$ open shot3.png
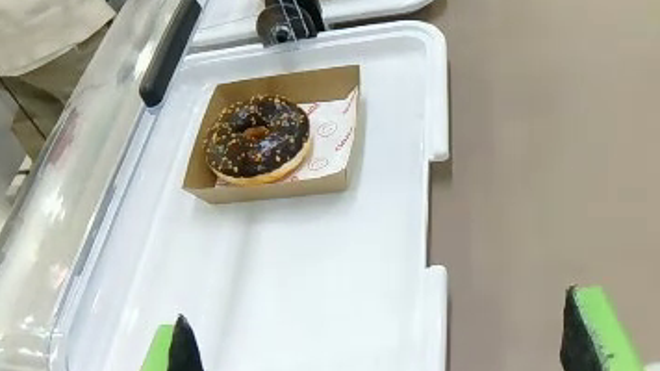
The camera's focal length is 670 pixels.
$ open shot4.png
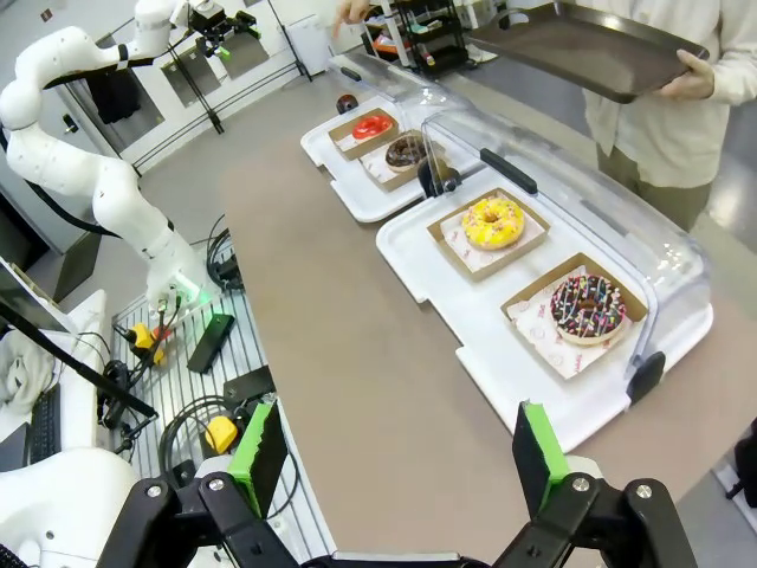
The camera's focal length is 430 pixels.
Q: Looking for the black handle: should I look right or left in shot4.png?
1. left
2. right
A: 2. right
